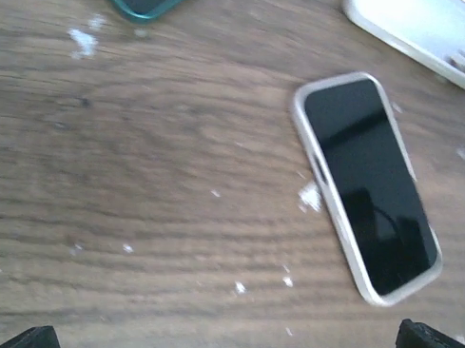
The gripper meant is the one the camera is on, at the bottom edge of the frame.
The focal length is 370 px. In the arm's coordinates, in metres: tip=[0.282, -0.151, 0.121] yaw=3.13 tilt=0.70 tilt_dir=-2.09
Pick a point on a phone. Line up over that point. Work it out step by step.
Phone: pixel (342, 113)
Going straight down, the gripper lands at: (146, 309)
Offset right in the picture ≈ 0.126 m
Offset up in the picture ≈ 0.124 m
Picture right, in the arm's axes = (cos(yaw), sin(yaw)) = (cos(3.13), sin(3.13)) = (-1.000, 0.012)
Picture up, in the arm's axes = (-sin(yaw), cos(yaw)) = (-0.012, -1.000)
Move = offset right × picture right + offset up × picture up = 0.126 × (-1.000, 0.012) + 0.124 × (-0.012, -1.000) = (-0.127, -0.122) m
Goal = tip + move = (0.282, -0.151) + (-0.127, -0.122) = (0.155, -0.273) m
Length of the move = √((-0.127)² + (-0.122)²) = 0.176 m
Lined up before the move (within 0.02 m)? 0.176 ≥ 0.02, so no
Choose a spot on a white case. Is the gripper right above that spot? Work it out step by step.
White case: pixel (321, 172)
Going straight down, the gripper lands at: (146, 309)
Offset right in the picture ≈ 0.109 m
Offset up in the picture ≈ 0.082 m
Picture right, in the arm's axes = (cos(yaw), sin(yaw)) = (cos(3.13), sin(3.13)) = (-1.000, 0.012)
Picture up, in the arm's axes = (-sin(yaw), cos(yaw)) = (-0.012, -1.000)
Move = offset right × picture right + offset up × picture up = 0.109 × (-1.000, 0.012) + 0.082 × (-0.012, -1.000) = (-0.110, -0.081) m
Goal = tip + move = (0.282, -0.151) + (-0.110, -0.081) = (0.172, -0.232) m
Length of the move = √((-0.110)² + (-0.081)²) = 0.137 m
Lined up (within 0.02 m)? 0.137 ≥ 0.02, so no
